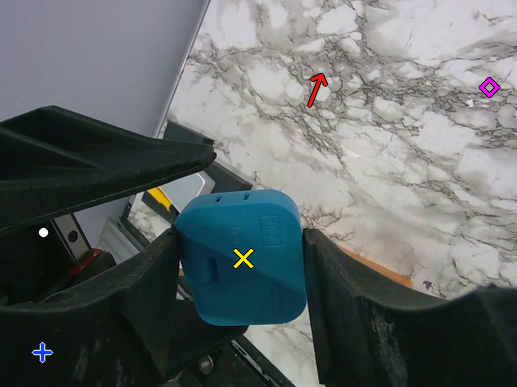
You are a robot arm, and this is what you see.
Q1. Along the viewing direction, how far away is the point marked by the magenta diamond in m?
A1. 0.320 metres

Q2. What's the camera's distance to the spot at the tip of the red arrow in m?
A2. 0.428 metres

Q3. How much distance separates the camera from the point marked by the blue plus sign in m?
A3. 0.051 metres

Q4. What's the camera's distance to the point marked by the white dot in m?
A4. 0.153 metres

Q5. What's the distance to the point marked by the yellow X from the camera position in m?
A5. 0.137 metres

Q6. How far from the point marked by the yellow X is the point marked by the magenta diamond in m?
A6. 0.333 metres

